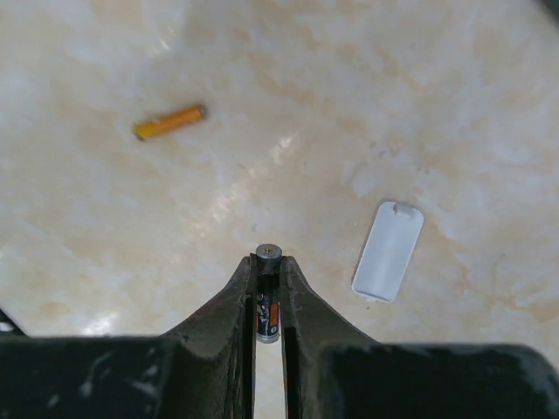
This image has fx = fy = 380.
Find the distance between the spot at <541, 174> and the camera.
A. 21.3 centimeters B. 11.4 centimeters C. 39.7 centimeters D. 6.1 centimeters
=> A
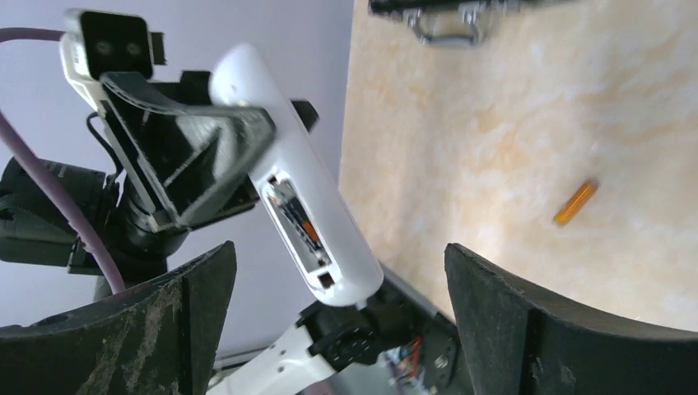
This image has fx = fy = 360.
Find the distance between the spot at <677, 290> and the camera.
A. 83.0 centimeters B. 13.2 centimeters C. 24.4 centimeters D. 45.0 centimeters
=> C
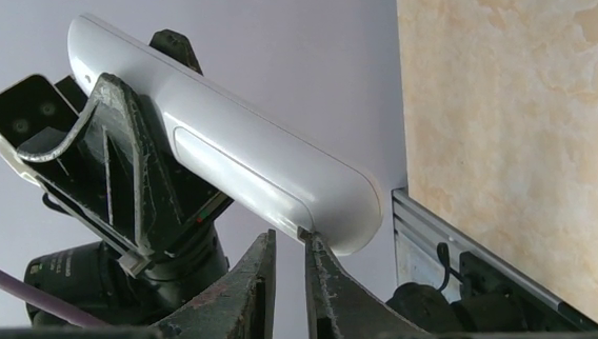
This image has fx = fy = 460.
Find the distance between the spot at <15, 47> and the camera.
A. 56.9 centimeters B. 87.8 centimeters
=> A
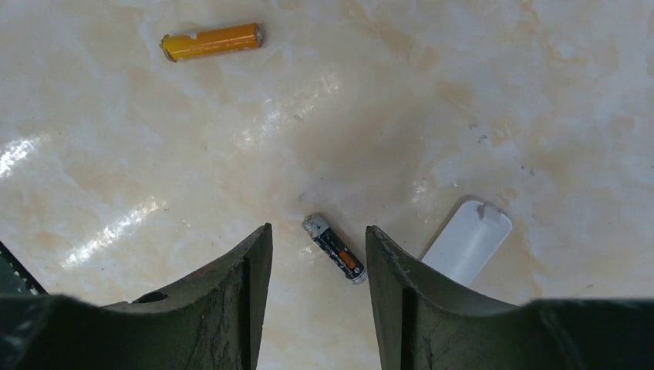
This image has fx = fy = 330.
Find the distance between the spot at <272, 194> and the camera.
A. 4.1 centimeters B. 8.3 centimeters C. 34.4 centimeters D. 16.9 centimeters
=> D
